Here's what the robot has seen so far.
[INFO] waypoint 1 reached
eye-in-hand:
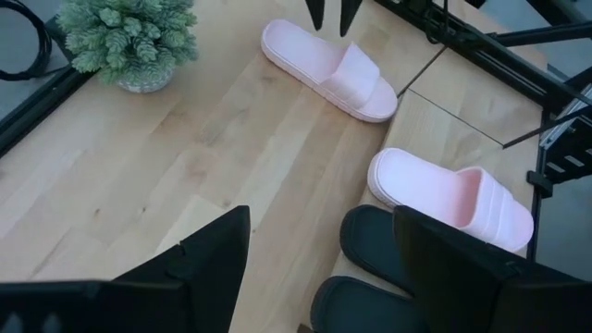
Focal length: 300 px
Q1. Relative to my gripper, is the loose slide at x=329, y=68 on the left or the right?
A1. Right

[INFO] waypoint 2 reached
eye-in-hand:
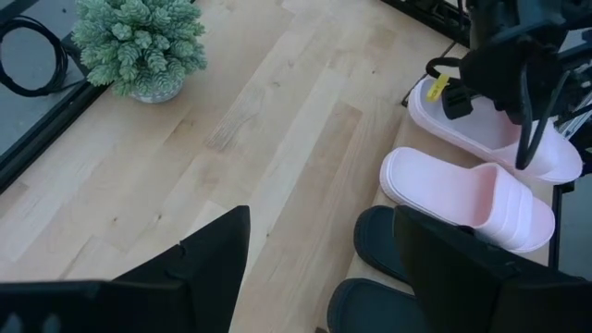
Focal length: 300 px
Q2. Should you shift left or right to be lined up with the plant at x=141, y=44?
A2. Left

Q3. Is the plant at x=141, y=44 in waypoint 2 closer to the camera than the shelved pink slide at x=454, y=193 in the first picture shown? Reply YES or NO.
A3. YES

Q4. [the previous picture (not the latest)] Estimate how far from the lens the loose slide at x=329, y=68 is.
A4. ~49.1 cm

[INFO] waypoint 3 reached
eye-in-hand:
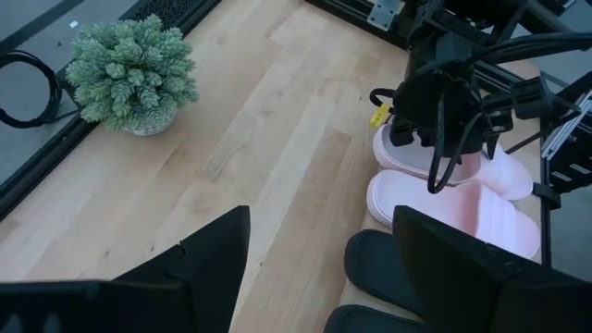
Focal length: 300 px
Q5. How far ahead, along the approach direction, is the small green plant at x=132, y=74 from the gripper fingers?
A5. ~25.3 cm

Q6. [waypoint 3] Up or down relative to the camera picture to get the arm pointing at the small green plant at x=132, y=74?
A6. Up

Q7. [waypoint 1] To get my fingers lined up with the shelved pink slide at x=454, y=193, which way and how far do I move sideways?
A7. Right 20.3 cm

